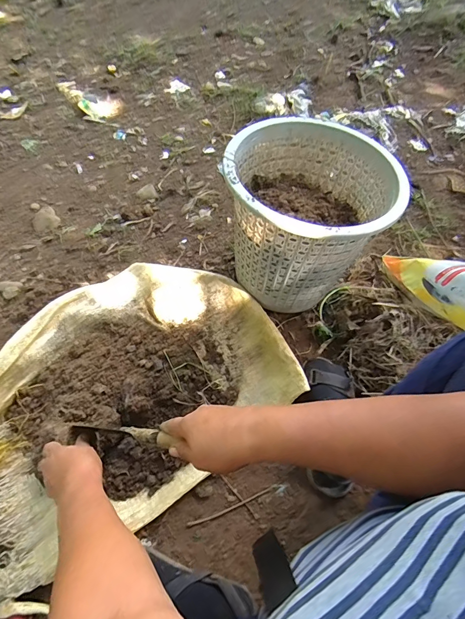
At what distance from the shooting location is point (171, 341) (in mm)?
699

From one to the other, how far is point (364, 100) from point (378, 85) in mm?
132

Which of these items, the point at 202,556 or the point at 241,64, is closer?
the point at 202,556

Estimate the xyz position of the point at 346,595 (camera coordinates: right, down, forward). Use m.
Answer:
(0.065, 0.162, 0.204)

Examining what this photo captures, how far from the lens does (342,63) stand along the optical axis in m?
1.413

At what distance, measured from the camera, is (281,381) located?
2.221ft

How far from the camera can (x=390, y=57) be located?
1.470 meters

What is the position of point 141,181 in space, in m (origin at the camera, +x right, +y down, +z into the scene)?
(-0.245, -0.346, 0.975)

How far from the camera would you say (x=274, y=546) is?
36.9 centimetres

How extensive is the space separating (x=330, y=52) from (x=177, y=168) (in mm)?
965

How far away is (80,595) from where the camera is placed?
26.1 centimetres

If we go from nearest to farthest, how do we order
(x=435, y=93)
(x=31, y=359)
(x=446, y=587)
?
1. (x=446, y=587)
2. (x=31, y=359)
3. (x=435, y=93)

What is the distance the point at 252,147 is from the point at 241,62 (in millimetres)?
993

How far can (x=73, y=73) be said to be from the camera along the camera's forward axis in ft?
4.229

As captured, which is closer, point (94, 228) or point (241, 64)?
point (94, 228)

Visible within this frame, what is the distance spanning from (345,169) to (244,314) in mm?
343

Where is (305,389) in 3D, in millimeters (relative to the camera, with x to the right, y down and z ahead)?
(128, 141, 633)

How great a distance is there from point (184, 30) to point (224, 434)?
5.648 ft

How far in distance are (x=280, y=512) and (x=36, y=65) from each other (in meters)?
1.634

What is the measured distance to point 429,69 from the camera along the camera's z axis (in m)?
1.432

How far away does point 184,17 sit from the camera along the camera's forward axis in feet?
5.093

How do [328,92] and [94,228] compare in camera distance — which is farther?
[328,92]

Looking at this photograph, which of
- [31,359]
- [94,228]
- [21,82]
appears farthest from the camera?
[21,82]
